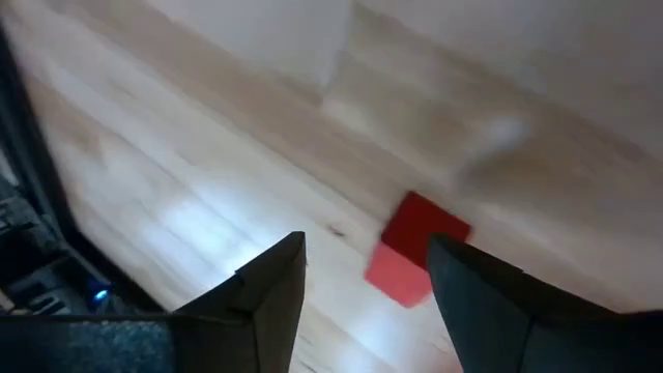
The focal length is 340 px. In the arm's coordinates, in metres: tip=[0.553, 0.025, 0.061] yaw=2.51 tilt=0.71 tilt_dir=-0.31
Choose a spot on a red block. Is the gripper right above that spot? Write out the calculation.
Red block: at (416, 249)
Going straight down, the gripper lands at: (418, 199)
Offset right in the picture: about 0.007 m
Offset up in the picture: about -0.016 m
Picture right, in the arm's axes = (cos(yaw), sin(yaw)) = (cos(2.51), sin(2.51)) = (-0.807, 0.590)
Picture up, in the arm's axes = (-sin(yaw), cos(yaw)) = (-0.590, -0.807)
Move = offset right * picture right + offset up * picture up = 0.007 * (-0.807, 0.590) + (-0.016) * (-0.590, -0.807) = (0.004, 0.017) m
Target = tip + move = (0.553, 0.025) + (0.004, 0.017) = (0.557, 0.042) m
Distance to move = sqrt(0.004^2 + 0.017^2) = 0.017 m
Lined up (within 0.02 m)? 0.017 < 0.02, so yes
